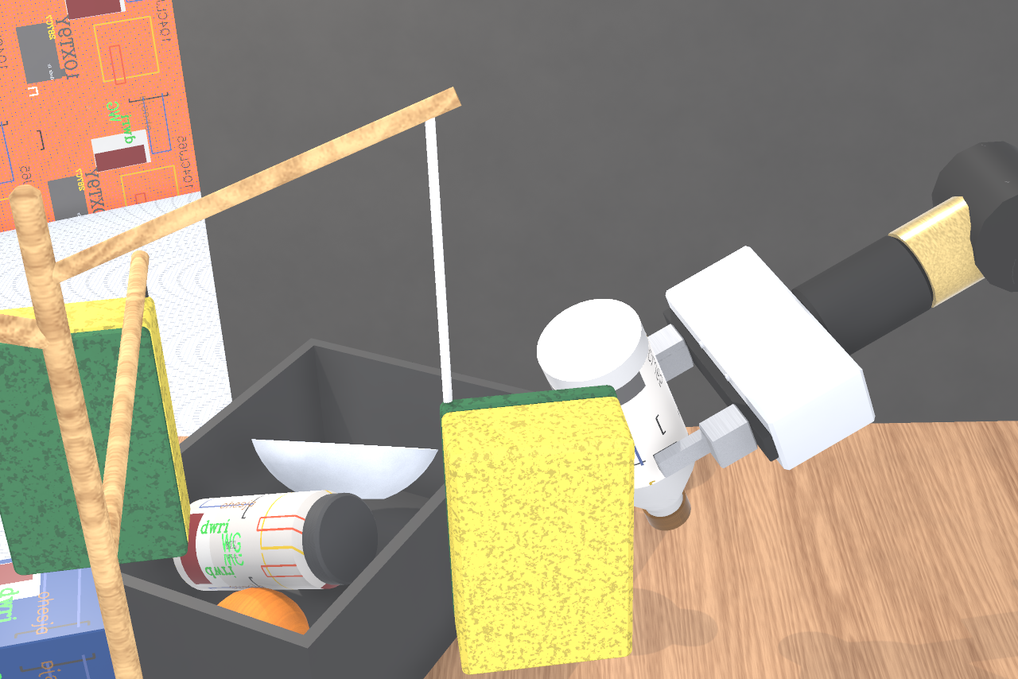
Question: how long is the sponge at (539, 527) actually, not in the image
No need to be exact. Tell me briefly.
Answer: Best guess, 0.09 metres.

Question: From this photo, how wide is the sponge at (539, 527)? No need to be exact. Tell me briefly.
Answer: About 0.06 metres.

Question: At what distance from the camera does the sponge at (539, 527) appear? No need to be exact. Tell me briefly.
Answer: Maybe 0.44 metres.

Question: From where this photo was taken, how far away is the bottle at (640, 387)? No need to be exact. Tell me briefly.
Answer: Estimated at 0.83 metres.

